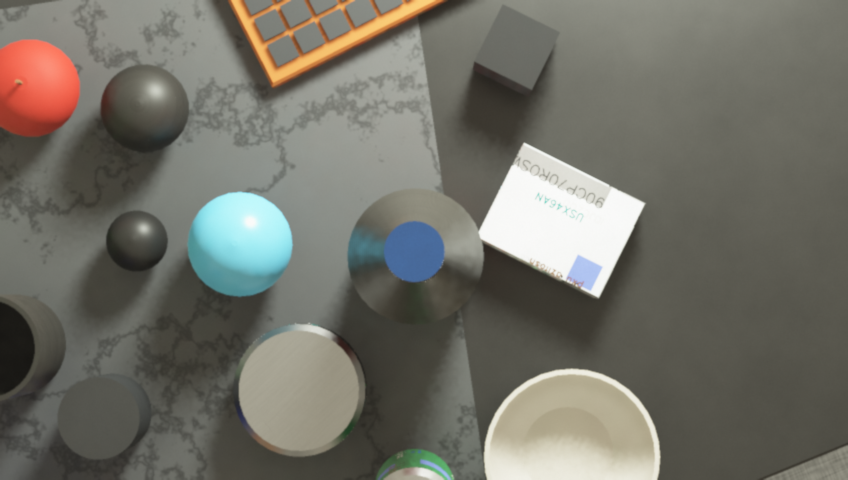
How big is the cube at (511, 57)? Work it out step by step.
Real size ≈ 4.7 cm
Edge pixels: (499, 82), (531, 18)
Size in the image = √((531 - 499)² + (82 - 18)²) = 72 px
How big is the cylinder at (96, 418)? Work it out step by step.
Real size ≈ 6.3 cm
Edge pixels: (62, 436), (146, 394)
Size in the image = √((146 - 62)² + (436 - 394)²) = 94 px
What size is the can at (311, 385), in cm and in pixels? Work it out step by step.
Real size ≈ 8.5 cm
Edge pixels: (237, 410), (363, 368)
Size in the image = √((363 - 237)² + (410 - 368)²) = 133 px
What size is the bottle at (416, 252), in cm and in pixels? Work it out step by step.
Real size ≈ 7.5 cm
Edge pixels: (385, 316), (445, 196)
Size in the image = √((445 - 385)² + (316 - 196)²) = 134 px
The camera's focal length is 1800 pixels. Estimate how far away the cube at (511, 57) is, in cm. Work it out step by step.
Depth = focal length × real size / size in the image = 1800 × 4.7 / 72 = 117.5 cm
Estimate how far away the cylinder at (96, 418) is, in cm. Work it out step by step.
Depth = focal length × real size / size in the image = 1800 × 6.3 / 94 = 120.6 cm
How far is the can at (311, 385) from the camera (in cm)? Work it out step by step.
Depth = focal length × real size / size in the image = 1800 × 8.5 / 133 = 115.0 cm
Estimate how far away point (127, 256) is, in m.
1.153
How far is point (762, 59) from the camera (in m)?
1.195
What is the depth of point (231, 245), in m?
1.123
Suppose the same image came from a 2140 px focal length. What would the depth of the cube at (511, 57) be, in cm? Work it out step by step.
Depth = focal length × real size / size in the image = 2140 × 4.7 / 72 = 139.7 cm
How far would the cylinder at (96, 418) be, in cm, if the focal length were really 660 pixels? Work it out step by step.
Depth = focal length × real size / size in the image = 660 × 6.3 / 94 = 44.2 cm
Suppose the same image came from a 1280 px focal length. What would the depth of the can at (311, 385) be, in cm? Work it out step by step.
Depth = focal length × real size / size in the image = 1280 × 8.5 / 133 = 81.8 cm
